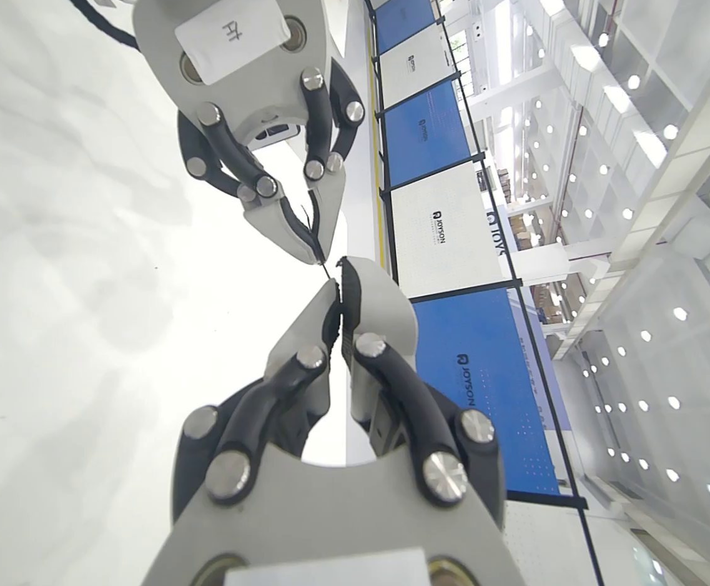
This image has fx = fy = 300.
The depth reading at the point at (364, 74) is 3.43 m.
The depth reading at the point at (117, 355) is 0.22 m.
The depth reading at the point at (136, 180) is 0.26 m.
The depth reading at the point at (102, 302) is 0.22 m.
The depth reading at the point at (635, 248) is 4.48 m.
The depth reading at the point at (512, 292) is 2.23 m.
